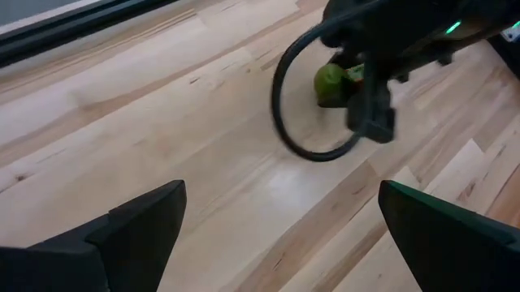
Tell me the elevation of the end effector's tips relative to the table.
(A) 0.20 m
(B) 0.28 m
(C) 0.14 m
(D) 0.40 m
A
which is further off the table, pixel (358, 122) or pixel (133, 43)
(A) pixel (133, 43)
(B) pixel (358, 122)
B
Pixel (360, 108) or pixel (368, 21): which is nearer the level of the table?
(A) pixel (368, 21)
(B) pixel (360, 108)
B
